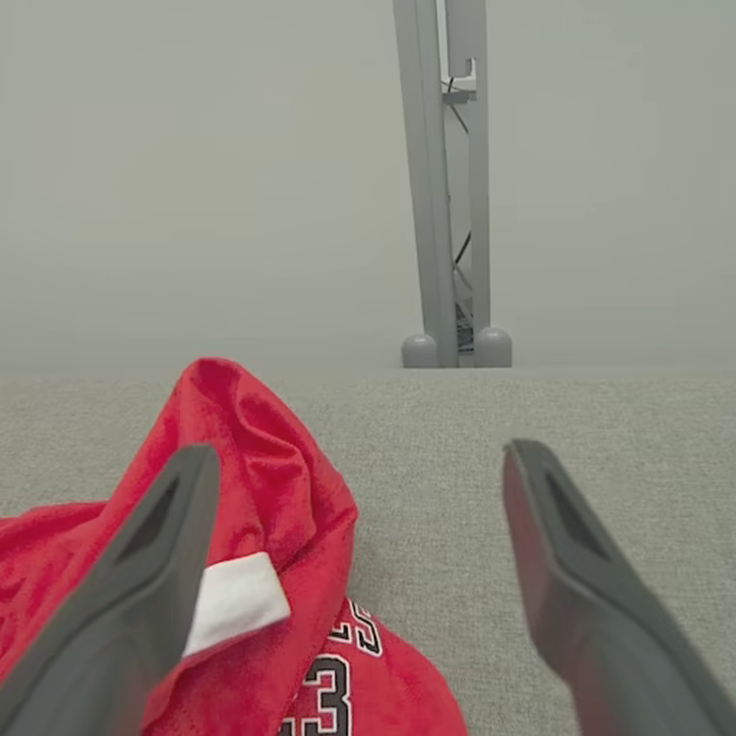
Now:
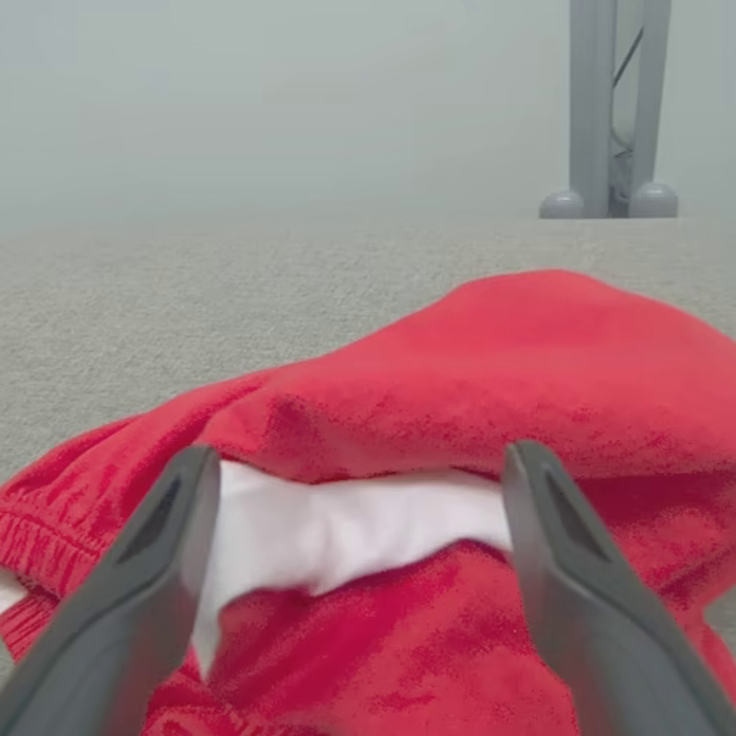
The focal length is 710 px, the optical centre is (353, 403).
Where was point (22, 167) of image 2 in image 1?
out of view
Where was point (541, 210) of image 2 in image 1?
[402, 351]
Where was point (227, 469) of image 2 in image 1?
hidden
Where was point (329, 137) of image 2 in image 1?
[221, 288]
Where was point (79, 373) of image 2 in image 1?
out of view
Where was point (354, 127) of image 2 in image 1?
[242, 280]
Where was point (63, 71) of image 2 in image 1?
out of view
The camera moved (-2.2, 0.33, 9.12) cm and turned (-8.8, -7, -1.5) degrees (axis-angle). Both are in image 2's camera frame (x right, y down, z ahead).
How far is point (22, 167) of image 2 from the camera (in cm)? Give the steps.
Match in image 1: out of view, so can't triangulate
Estimated depth ≈ 76.1 cm
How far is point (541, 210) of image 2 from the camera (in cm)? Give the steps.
Match in image 1: (402, 351)
Lens distortion: small
Corrected for the turn = (402, 351) rotated by (8.8, 7, 1.5) degrees = (496, 240)
Parallax in x = 496 - 541 = -45 px
Pixels from centre = 496 - 353 = 143 px
Depth = (focal length * move right - pixels from centre * move ahead) / parallax = (710 * (-2.2) - 143 * 9.12) / (-45) = (-1562 - 1304.16) / (-45) = -2866.16 / (-45) = 63.7 cm
